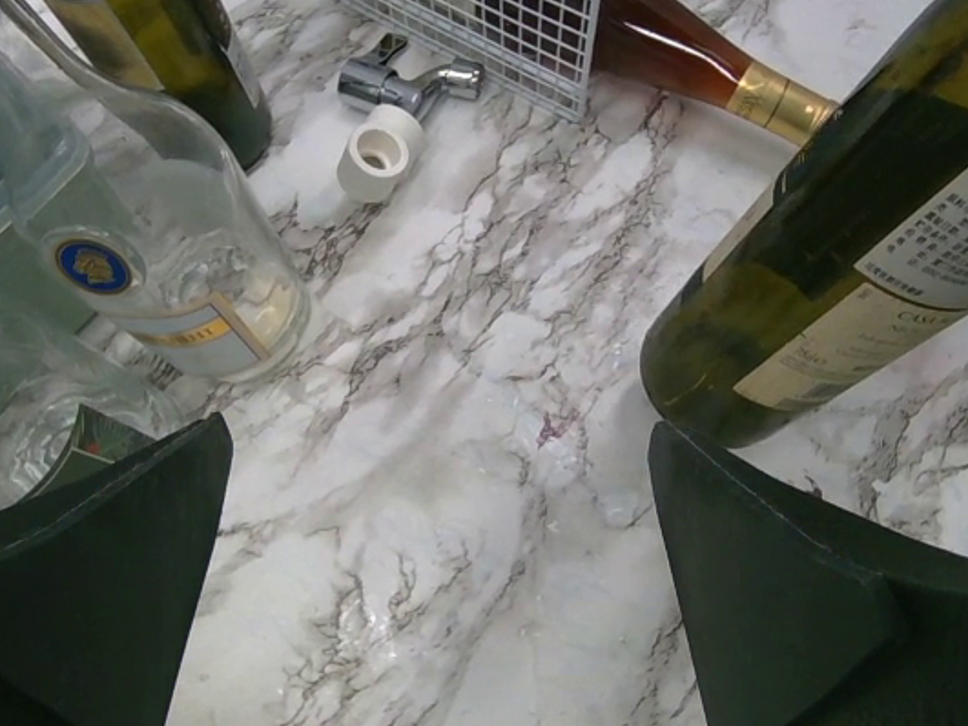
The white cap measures 4 centimetres across.
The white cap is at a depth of 40 centimetres.
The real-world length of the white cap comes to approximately 6 centimetres.
